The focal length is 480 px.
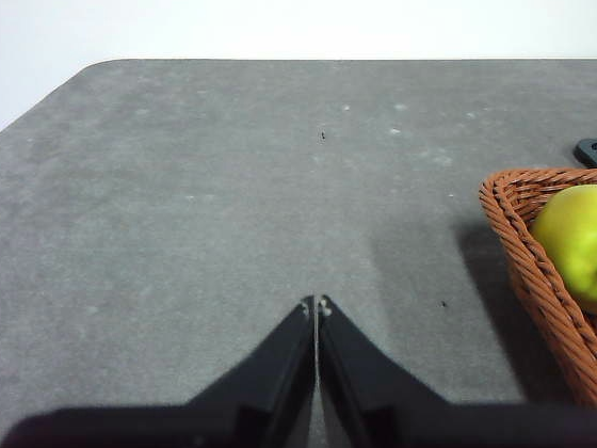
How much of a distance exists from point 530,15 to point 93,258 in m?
0.698

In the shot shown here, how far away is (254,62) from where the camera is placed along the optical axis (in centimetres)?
74.1

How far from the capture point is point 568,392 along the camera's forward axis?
9.70 inches

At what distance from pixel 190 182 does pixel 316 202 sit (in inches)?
4.58

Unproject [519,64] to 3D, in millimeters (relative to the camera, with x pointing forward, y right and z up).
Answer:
(716, 333, 240)

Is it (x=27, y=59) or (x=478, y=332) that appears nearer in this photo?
(x=478, y=332)

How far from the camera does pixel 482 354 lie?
0.881 feet

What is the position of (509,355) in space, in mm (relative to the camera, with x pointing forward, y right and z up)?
(267, 117, -73)

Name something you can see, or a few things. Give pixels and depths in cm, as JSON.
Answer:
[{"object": "basket", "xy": [521, 257], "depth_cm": 23.8}]

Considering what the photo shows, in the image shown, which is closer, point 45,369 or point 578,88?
point 45,369

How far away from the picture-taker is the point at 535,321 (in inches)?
10.76

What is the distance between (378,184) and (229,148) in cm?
15.9

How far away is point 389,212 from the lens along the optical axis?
0.389 m

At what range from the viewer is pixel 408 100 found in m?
0.597

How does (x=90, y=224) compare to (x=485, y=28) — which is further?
(x=485, y=28)

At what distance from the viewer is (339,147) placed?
1.602 feet

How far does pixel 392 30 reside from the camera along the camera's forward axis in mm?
729

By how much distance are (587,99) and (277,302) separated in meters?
0.510
